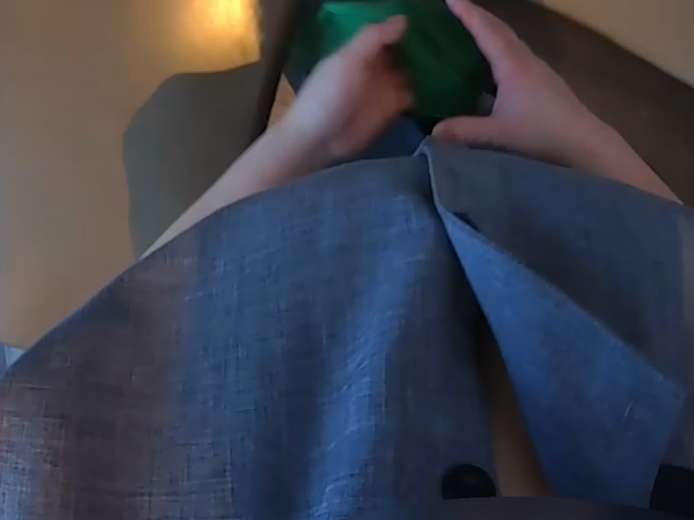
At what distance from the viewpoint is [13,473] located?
150mm

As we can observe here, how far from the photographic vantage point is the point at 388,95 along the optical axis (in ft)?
1.254

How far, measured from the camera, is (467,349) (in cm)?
19.1

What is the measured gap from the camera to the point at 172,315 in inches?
8.20

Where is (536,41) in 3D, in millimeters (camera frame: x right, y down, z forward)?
(476, -526, 1182)

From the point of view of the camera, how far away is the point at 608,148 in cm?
34.6

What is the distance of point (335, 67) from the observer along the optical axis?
343mm

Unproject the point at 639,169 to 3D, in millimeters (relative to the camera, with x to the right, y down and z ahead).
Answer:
(213, -61, 343)

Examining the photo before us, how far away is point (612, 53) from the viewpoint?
1.214 m

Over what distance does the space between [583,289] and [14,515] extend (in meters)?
0.221

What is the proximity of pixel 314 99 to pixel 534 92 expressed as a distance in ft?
0.506

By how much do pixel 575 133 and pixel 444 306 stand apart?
0.226m

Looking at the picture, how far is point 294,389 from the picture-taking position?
18.4 cm

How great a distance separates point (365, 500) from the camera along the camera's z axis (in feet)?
0.459

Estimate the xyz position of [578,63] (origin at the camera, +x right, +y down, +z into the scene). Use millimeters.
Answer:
(599, -489, 1212)
